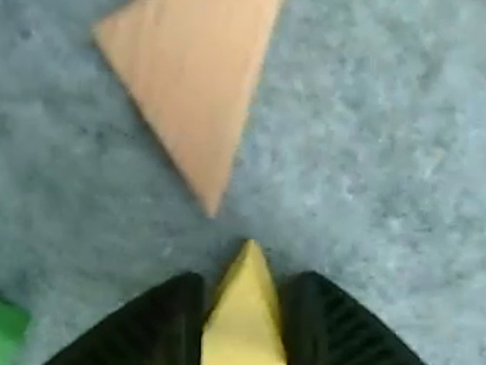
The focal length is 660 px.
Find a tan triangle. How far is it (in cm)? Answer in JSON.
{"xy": [186, 43], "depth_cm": 9.1}
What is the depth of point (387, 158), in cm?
10.5
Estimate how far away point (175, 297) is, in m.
0.110
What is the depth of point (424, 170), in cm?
10.5
